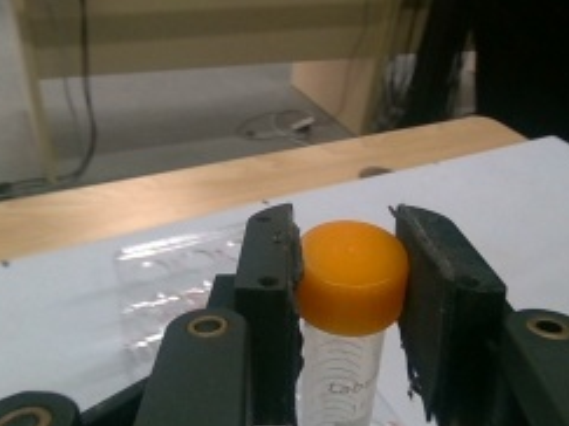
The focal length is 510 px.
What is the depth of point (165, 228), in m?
0.391
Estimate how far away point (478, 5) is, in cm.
141.5
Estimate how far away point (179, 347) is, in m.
0.067
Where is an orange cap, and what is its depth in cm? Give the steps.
Location: (352, 277)
Edges: (302, 273), (407, 283)
Size in pixels = √((407 - 302)² + (283 - 273)²) = 105 px
Real size ≈ 1.9 cm
Distance = focal length · real size / size in pixels = 510 · 1.9 / 105 = 9.2 cm
